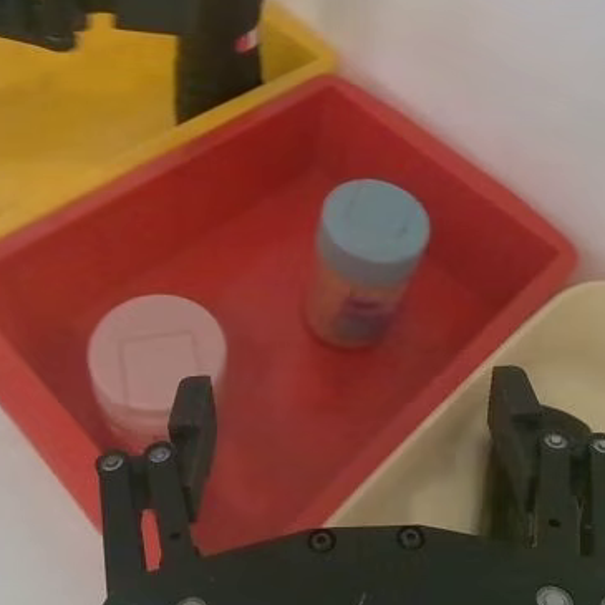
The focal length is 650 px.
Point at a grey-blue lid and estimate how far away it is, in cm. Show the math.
Position in the image: (373, 236)
Edge pixels: (324, 208), (420, 256)
Size in the image = √((420 - 324)² + (256 - 208)²) = 107 px
Physical size ≈ 4.8 cm
Distance = focal length · physical size / size in the image = 650 · 4.8 / 107 = 29.2 cm
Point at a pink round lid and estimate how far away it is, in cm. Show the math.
Position in the image: (154, 340)
Edge pixels: (102, 406), (205, 310)
Size in the image = √((205 - 102)² + (406 - 310)²) = 141 px
Physical size ≈ 5.1 cm
Distance = focal length · physical size / size in the image = 650 · 5.1 / 141 = 23.5 cm
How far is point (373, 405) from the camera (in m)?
0.328
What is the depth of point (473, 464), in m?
0.315
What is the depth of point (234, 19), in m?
0.329
